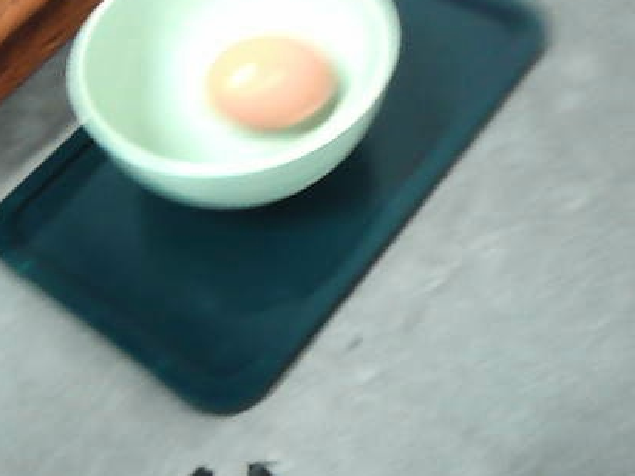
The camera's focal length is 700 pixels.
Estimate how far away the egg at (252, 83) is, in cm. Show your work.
True size ≈ 5.8 cm
Edges: (207, 83), (336, 83)
Size in pixels = 336 − 207 = 129 px
Distance from the camera = focal length × true size / size in pixels = 700 × 5.8 / 129 = 31.5 cm
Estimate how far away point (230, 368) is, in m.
0.29
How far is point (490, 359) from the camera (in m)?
0.28
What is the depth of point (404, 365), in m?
0.29
